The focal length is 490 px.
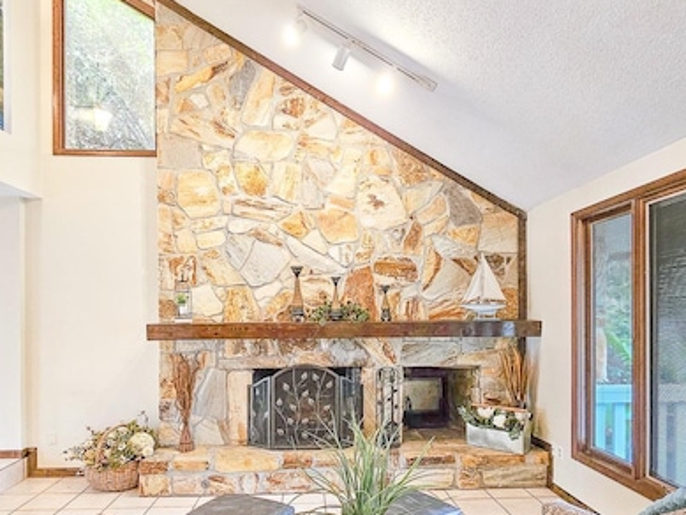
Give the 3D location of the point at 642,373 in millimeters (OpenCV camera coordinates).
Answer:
(1774, 697, 2880)

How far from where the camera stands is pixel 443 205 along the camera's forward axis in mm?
4397

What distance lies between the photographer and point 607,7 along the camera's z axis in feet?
7.10

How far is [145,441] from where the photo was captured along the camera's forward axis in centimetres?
364

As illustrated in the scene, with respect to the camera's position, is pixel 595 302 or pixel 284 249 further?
pixel 284 249

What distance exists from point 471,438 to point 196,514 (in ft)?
8.59

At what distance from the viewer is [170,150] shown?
4.29 metres

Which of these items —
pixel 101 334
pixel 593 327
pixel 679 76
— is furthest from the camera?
pixel 101 334

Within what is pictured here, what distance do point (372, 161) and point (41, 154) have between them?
112 inches

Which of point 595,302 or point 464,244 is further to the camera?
point 464,244

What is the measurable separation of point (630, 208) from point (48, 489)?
4.62m

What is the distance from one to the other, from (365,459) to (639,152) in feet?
8.48

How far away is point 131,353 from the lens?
13.6ft

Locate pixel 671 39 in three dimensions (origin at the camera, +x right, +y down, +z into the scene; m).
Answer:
(1.33, -0.87, 2.16)

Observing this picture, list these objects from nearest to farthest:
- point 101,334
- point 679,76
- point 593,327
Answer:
1. point 679,76
2. point 593,327
3. point 101,334

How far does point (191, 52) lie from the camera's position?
14.6ft

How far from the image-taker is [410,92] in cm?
358

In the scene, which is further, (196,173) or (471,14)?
(196,173)

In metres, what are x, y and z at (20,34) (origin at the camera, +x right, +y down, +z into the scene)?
(-2.63, -1.78, 4.20)

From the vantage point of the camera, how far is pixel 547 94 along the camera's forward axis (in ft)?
9.33

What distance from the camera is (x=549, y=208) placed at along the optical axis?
4.02 m

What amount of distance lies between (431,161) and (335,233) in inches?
40.6

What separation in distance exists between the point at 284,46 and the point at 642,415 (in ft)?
11.7
